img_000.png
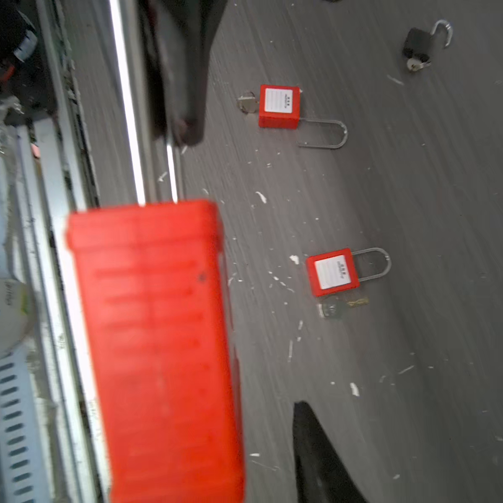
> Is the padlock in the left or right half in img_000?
right
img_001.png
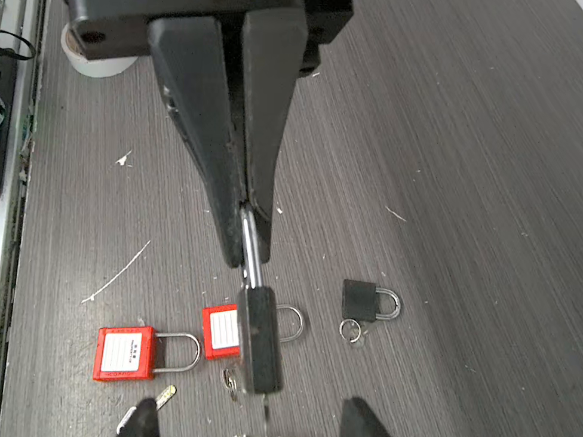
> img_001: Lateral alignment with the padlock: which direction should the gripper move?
left
